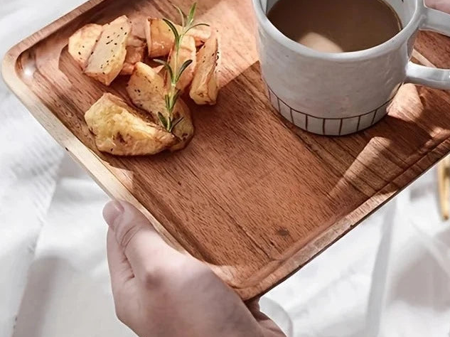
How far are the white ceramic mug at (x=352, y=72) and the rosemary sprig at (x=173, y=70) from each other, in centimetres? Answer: 11.2 centimetres
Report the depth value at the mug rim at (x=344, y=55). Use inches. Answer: 24.6 inches
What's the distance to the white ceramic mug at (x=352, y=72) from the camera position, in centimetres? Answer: 63.5 centimetres
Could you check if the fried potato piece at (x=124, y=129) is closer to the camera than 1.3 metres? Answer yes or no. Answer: Yes
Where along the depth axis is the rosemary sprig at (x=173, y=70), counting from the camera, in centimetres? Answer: 69.5 centimetres
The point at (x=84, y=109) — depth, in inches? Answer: 27.4 inches
